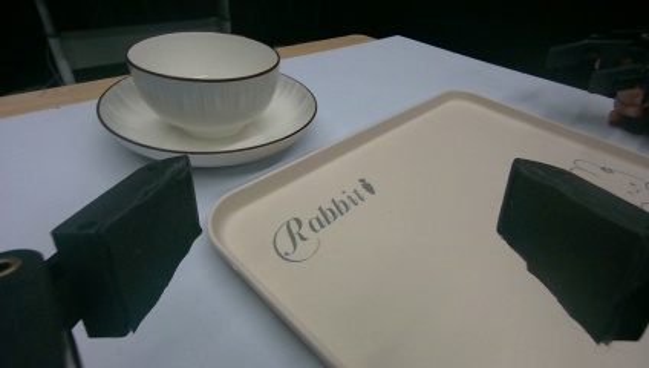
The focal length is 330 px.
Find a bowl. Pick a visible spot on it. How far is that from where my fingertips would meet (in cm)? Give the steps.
Where the fingertips would meet: pixel (354, 203), depth: about 11.2 cm
Bowl: pixel (210, 57), depth: about 30.7 cm
Forward = object depth - fingertip depth = 30.7 - 11.2 = 19.5 cm
Right of the fingertips: about -11.5 cm
Down from the fingertips: about -12.3 cm
Straight-line distance = sqrt(forward^2 + right^2 + down^2) = sqrt(19.5^2 + (-11.5)^2 + (-12.3)^2) = 25.8 cm
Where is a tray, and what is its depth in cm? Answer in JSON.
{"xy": [357, 236], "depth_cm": 21.3}
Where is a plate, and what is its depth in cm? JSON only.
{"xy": [152, 137], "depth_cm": 27.4}
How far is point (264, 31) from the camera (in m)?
2.116
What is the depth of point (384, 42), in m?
0.628
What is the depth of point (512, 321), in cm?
17.4
